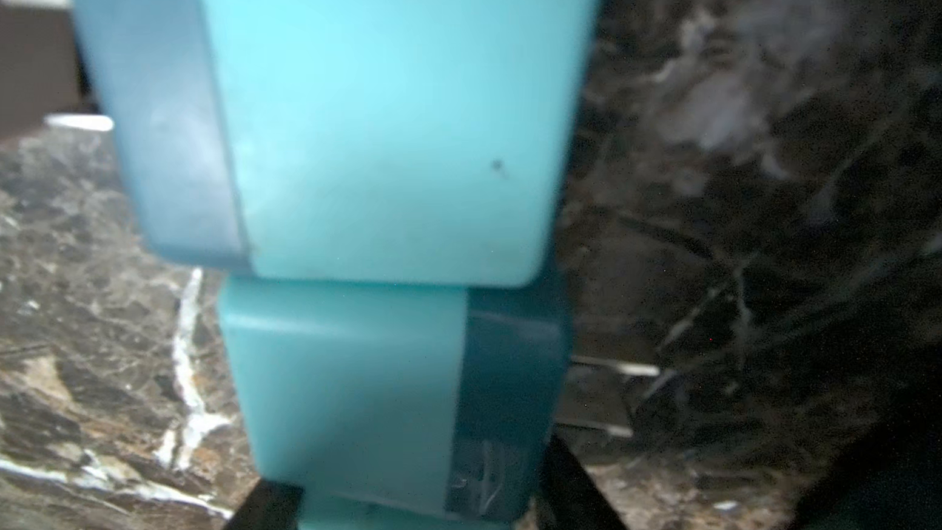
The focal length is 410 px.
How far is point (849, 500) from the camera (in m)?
0.088
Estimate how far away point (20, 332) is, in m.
0.097
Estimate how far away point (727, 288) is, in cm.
7.1
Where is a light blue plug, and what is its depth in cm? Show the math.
Position in the image: (387, 385)
Edge pixels: (239, 403), (558, 395)
Size in the image = sqrt((558 - 239)^2 + (403 - 395)^2) = 319 px
Physical size ≈ 4.4 cm
Distance from the camera = focal length * physical size / size in the image = 410 * 4.4 / 319 = 5.7 cm
